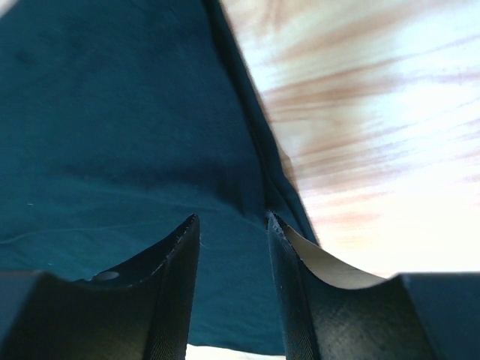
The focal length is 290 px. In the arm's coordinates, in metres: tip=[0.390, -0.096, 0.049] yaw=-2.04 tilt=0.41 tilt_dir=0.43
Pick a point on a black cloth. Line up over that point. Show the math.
Black cloth: pixel (133, 129)
Going straight down, the gripper lands at: (249, 188)
Offset right in the image ≈ -0.071 m
Offset up in the image ≈ 0.028 m
Image right, in the arm's axes = (cos(yaw), sin(yaw)) = (cos(-2.04), sin(-2.04)) = (-0.452, -0.892)
Image up, in the arm's axes = (-sin(yaw), cos(yaw)) = (0.892, -0.452)
Move = offset right * image right + offset up * image up = -0.071 * (-0.452, -0.892) + 0.028 * (0.892, -0.452) = (0.057, 0.051) m
New position = tip + move = (0.390, -0.096) + (0.057, 0.051) = (0.447, -0.045) m
Distance to move = sqrt(0.057^2 + 0.051^2) = 0.076 m
Lined up to begin with (within 0.02 m)? 0.076 >= 0.02, so no
